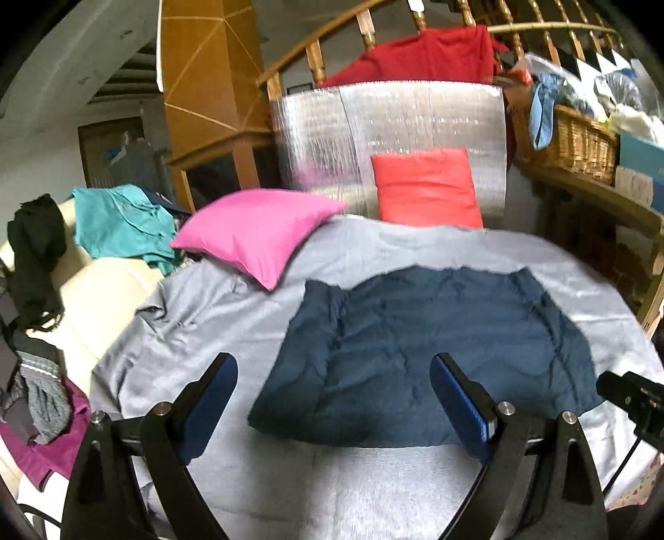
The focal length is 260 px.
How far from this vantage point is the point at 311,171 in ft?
3.56

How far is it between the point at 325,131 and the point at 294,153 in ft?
0.57

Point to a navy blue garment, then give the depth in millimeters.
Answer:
[419, 353], 294 millimeters

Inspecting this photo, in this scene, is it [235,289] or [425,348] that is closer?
[425,348]

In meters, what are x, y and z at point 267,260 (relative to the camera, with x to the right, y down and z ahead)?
(-0.152, -0.056, 0.586)

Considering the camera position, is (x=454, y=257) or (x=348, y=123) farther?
(x=348, y=123)

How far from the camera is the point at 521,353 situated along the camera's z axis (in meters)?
0.26

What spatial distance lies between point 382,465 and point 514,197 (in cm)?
122.6

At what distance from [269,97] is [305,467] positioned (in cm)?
135.5

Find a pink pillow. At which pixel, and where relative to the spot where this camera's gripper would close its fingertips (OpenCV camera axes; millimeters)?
[257, 233], offset (-182, -161, 472)

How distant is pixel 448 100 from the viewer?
30.54 inches

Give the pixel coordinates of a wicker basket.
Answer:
[569,141]

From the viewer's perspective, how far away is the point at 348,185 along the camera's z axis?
109.9 cm

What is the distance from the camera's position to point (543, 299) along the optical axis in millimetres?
332

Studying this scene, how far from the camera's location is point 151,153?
10.781 ft

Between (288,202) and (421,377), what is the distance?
1.947 ft

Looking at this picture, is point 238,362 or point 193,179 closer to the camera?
point 238,362

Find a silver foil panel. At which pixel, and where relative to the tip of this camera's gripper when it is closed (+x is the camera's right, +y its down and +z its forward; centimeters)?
(353, 129), offset (9.3, -70.3, 82.2)

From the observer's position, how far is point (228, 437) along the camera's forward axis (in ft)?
0.96

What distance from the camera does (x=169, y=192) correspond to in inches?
152.47

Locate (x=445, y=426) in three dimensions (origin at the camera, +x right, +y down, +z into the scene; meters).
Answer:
(0.122, 0.152, 0.224)

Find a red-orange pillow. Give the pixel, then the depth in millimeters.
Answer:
(428,187), 884 millimeters
